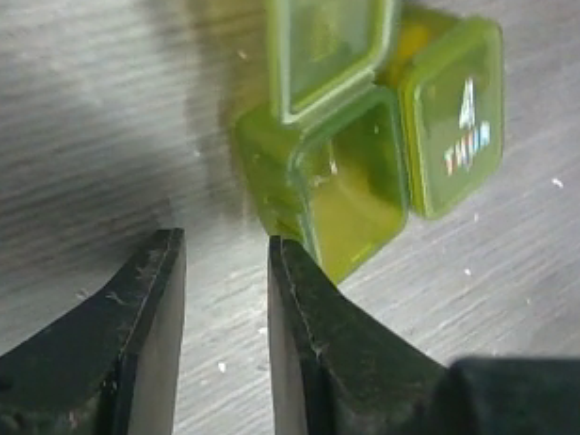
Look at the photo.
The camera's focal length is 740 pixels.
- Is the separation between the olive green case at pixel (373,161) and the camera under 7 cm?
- nope
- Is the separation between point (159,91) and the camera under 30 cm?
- yep
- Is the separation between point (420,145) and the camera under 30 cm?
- yep
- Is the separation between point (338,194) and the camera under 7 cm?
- nope
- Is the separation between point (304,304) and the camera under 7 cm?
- nope
